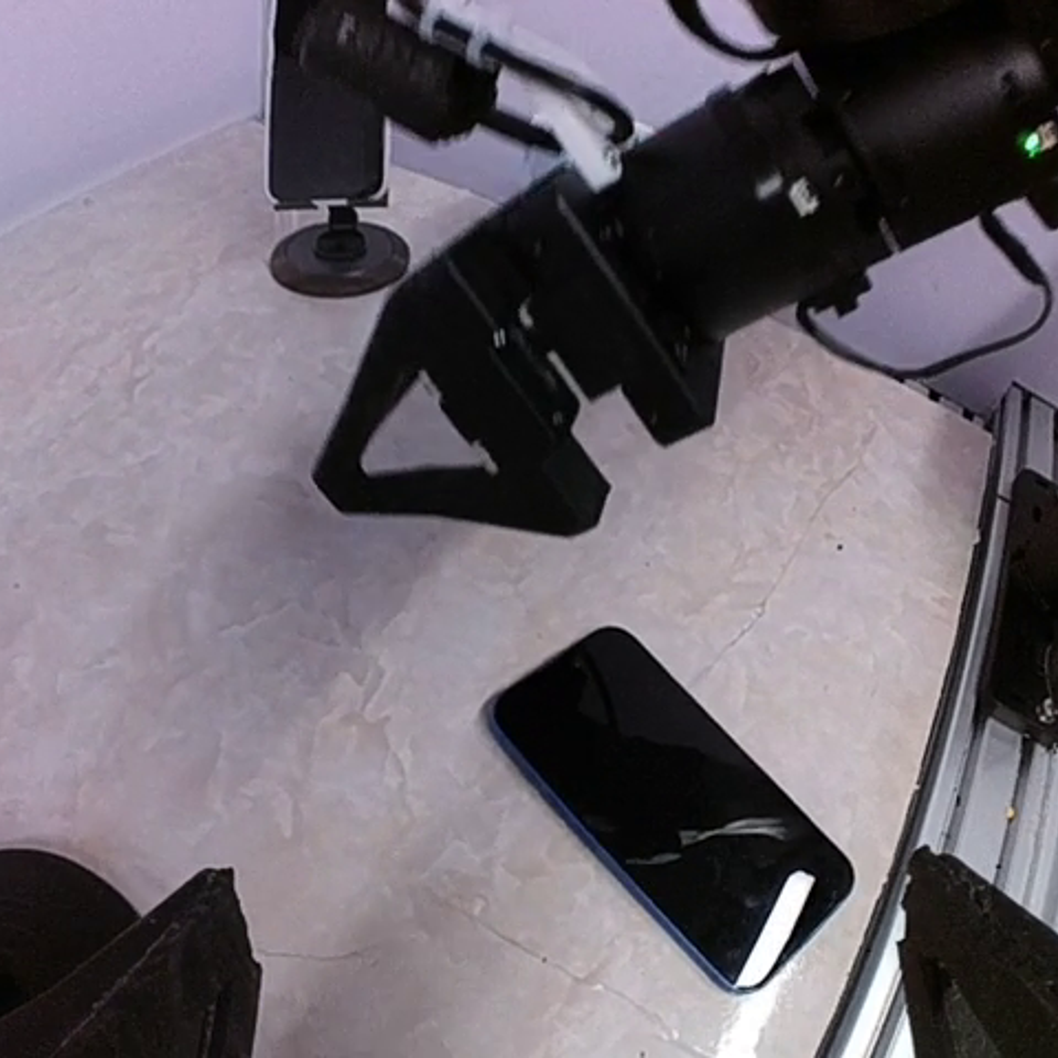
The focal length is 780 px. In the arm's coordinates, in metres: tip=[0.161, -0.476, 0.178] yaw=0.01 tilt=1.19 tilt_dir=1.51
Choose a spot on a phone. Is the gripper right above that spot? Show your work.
Phone: at (660, 792)
Spot straight below the gripper: (486, 1028)
Offset right in the image ~ 0.061 m
Offset up in the image ~ 0.087 m
Image right, in the arm's axes = (cos(yaw), sin(yaw)) = (cos(0.01), sin(0.01)) = (1.000, 0.010)
Image up, in the arm's axes = (-sin(yaw), cos(yaw)) = (-0.010, 1.000)
Move = offset right * image right + offset up * image up = 0.061 * (1.000, 0.010) + 0.087 * (-0.010, 1.000) = (0.060, 0.088) m
New position = tip + move = (0.161, -0.476) + (0.060, 0.088) = (0.221, -0.388) m
Length of the move = sqrt(0.060**2 + 0.088**2) = 0.107 m
Lined up (within 0.02 m)? 0.107 >= 0.02, so no
